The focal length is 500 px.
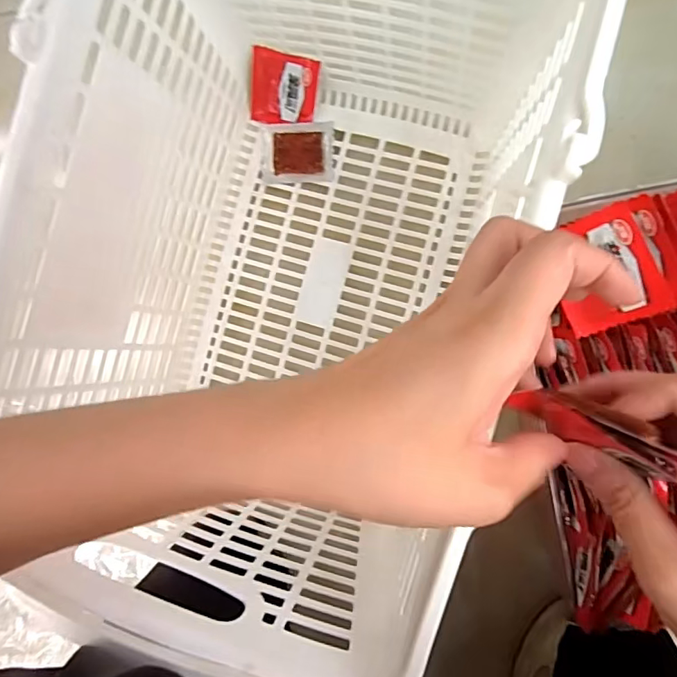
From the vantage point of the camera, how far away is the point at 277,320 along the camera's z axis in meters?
0.484

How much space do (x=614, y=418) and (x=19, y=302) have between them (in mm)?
334

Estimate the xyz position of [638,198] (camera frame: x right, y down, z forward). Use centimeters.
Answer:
(18.3, -8.6, 29.9)

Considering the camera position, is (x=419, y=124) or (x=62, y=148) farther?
(x=419, y=124)

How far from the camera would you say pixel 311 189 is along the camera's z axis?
1.561 feet

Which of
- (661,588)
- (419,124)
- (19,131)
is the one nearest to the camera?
(661,588)

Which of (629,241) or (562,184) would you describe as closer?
(562,184)

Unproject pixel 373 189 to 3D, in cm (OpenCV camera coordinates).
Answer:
(3.3, -14.2, 46.6)

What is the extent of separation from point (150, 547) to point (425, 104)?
42.3cm

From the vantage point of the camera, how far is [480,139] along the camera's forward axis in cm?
44.7

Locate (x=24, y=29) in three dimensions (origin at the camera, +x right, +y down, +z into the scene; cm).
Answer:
(-17.3, -17.0, 26.9)

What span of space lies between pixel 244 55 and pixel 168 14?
9.4cm

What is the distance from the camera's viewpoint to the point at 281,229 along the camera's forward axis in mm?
482

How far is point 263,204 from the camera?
1.598 feet

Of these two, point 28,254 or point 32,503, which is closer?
point 32,503

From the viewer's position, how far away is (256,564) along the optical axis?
0.333 metres

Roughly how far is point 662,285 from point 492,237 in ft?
0.604

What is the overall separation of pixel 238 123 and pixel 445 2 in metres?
0.222

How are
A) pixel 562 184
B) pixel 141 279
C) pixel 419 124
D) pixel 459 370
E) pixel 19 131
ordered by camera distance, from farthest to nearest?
pixel 419 124 → pixel 141 279 → pixel 19 131 → pixel 562 184 → pixel 459 370

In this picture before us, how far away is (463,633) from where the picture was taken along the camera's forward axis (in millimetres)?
460

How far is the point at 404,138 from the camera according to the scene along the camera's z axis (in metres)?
0.462

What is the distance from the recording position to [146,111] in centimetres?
36.3

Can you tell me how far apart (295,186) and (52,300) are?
0.241 meters
